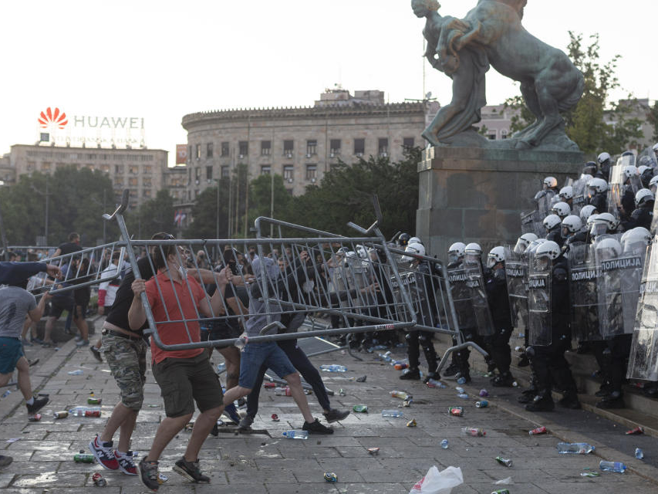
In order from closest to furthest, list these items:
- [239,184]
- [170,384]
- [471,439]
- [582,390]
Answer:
[170,384], [471,439], [582,390], [239,184]

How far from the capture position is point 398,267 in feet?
30.6

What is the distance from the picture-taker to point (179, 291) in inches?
240

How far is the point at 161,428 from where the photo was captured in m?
5.98

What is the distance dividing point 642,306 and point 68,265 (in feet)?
21.1

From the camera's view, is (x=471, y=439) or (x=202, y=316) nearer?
(x=202, y=316)

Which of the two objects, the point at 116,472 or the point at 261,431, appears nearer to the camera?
the point at 116,472

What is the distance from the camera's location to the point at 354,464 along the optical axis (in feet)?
22.1

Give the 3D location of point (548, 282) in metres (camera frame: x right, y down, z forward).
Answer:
(2.24, 0.36, 8.71)

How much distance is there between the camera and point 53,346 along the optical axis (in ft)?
51.6

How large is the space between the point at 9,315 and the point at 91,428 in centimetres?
146

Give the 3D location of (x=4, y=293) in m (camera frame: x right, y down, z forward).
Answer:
(-3.29, 0.47, 8.67)

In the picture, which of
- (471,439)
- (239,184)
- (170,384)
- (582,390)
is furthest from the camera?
(239,184)

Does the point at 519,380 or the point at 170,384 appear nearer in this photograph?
the point at 170,384

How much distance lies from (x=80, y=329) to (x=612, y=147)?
847 inches

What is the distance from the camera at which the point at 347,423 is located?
27.8ft

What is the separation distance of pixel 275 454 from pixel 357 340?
921 centimetres

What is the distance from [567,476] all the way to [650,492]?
63 centimetres

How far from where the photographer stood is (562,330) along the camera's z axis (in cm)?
884

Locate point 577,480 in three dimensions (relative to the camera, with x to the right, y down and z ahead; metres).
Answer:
(1.80, 1.69, 6.17)

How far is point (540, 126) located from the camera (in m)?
15.2

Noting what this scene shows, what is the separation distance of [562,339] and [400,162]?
795 inches

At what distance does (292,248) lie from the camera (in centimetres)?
700
